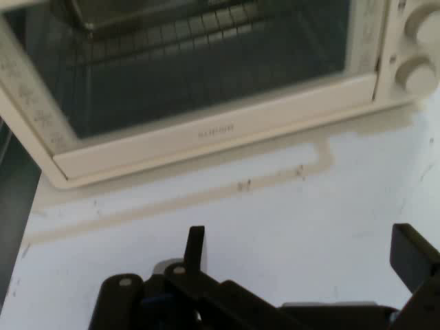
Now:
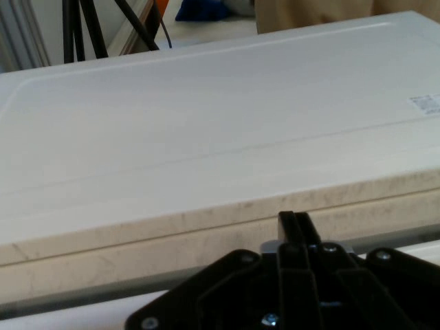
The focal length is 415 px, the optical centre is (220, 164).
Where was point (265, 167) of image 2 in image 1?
out of view
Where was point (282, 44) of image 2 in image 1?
out of view
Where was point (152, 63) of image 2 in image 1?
out of view
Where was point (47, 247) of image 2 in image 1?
out of view
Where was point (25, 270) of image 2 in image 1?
out of view
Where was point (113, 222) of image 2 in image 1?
out of view
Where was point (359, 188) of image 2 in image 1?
out of view
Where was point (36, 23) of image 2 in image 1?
out of view
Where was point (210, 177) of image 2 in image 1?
out of view
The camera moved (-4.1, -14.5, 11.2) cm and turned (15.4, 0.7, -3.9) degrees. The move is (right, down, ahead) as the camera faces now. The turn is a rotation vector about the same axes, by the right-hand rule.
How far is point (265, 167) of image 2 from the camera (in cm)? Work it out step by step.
Same point in image 1: out of view, so can't triangulate
Estimated depth ≈ 27.6 cm
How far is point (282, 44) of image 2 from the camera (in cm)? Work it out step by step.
Same point in image 1: out of view, so can't triangulate
Estimated depth ≈ 47.7 cm
